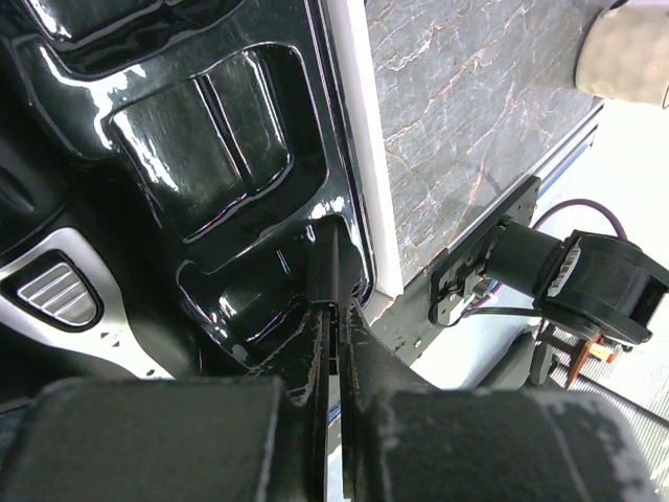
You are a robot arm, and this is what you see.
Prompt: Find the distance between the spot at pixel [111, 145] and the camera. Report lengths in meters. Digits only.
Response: 0.089

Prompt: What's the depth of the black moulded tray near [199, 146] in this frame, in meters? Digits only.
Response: 0.109

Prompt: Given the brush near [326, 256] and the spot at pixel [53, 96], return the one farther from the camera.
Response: brush near [326, 256]

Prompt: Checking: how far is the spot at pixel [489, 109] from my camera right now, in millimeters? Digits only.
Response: 321

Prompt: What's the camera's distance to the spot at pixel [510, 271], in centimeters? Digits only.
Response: 39.3

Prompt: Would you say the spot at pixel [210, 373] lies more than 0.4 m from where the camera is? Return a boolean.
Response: False

